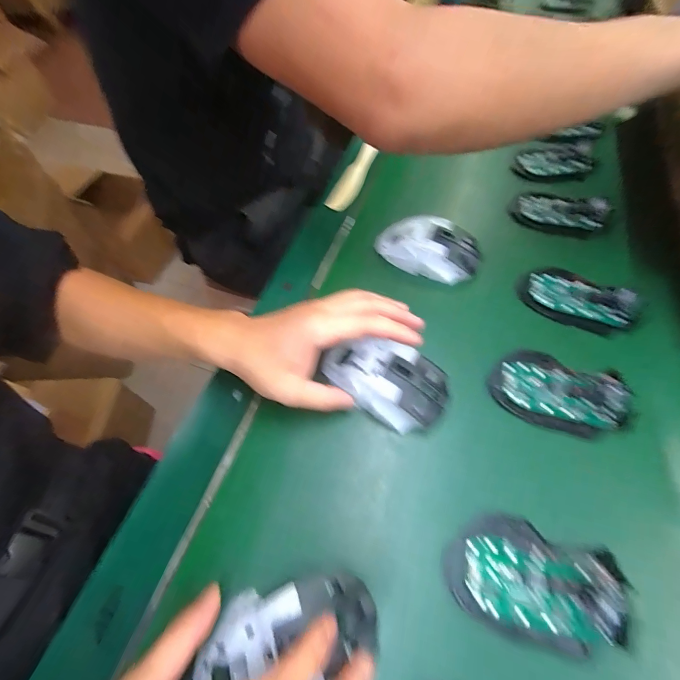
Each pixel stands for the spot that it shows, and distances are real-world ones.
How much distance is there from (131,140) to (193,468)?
0.50 metres

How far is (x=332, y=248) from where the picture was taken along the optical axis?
426mm

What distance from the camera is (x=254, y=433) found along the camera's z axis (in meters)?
0.31

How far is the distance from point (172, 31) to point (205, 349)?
0.37 m

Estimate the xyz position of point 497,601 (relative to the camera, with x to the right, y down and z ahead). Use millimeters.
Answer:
(106, 176, 238)

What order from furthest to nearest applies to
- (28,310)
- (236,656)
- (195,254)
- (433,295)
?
(195,254)
(433,295)
(28,310)
(236,656)

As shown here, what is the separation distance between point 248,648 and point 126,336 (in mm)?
249

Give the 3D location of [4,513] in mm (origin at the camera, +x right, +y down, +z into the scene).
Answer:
(-241, 125, 253)

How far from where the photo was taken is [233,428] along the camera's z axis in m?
0.32

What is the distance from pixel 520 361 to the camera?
0.33 meters

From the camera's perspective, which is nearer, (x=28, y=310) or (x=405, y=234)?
(x=28, y=310)

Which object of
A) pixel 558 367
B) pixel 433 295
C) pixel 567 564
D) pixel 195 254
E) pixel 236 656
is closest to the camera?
pixel 236 656

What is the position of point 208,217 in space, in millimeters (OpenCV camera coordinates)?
(-221, -206, 596)

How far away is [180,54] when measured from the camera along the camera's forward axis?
0.41 m

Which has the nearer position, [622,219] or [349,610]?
[349,610]

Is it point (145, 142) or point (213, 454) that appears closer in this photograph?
point (213, 454)

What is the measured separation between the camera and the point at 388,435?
30.6 centimetres

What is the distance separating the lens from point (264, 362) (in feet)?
0.87

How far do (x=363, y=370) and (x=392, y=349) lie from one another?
0.106 feet

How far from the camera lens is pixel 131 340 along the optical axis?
313mm

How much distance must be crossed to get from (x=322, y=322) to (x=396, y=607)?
0.668 ft

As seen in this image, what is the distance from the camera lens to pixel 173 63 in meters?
0.42

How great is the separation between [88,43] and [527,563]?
0.71m
